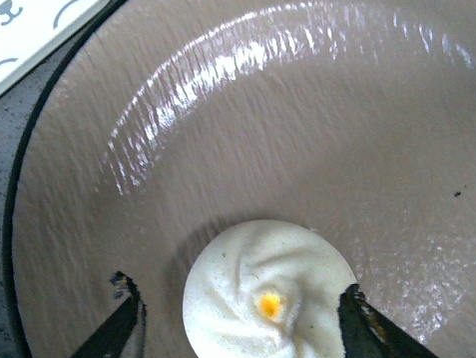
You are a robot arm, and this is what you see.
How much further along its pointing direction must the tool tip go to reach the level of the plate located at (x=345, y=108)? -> About 80 mm
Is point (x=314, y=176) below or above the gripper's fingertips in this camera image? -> Above
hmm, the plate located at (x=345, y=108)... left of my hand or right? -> Right
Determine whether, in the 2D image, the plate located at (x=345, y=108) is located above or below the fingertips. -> Above
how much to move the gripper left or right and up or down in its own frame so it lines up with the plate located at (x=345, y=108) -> Right 48 mm and up 30 mm
